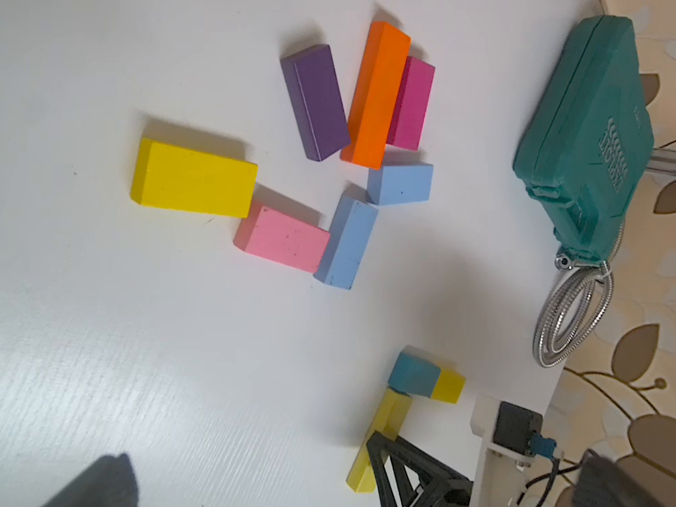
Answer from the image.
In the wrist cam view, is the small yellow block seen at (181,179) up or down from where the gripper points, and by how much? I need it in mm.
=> up 2 mm
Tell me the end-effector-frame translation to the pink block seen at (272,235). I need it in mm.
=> left 50 mm, down 44 mm, forward 181 mm
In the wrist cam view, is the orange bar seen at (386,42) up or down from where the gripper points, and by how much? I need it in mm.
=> up 50 mm
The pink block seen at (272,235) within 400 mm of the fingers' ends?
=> yes
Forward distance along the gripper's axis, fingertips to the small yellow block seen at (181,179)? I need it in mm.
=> 151 mm
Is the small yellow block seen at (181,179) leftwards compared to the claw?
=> yes
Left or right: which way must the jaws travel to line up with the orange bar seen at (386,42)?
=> right
